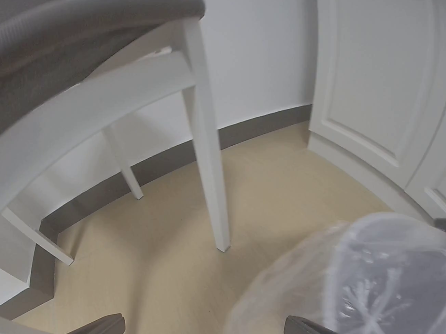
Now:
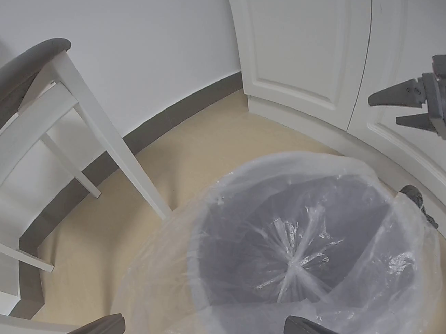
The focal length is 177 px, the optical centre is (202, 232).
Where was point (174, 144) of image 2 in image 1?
[230, 164]
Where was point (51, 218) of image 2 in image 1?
[82, 207]
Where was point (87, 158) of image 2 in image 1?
[140, 155]
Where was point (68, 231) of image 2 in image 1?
[98, 226]
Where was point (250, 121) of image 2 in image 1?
[309, 159]
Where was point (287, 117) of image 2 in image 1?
[347, 163]
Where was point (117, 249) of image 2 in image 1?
[155, 261]
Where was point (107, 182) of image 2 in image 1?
[151, 184]
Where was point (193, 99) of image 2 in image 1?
[255, 123]
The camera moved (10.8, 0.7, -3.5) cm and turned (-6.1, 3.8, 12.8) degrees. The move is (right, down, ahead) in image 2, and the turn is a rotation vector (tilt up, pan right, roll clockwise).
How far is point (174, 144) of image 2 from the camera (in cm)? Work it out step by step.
Match in image 1: (230, 164)
Lens distortion: too large to triangulate
Estimated depth ≈ 64.1 cm
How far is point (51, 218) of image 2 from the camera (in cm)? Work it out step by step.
Match in image 1: (82, 207)
Lens distortion: too large to triangulate
Estimated depth ≈ 57.6 cm
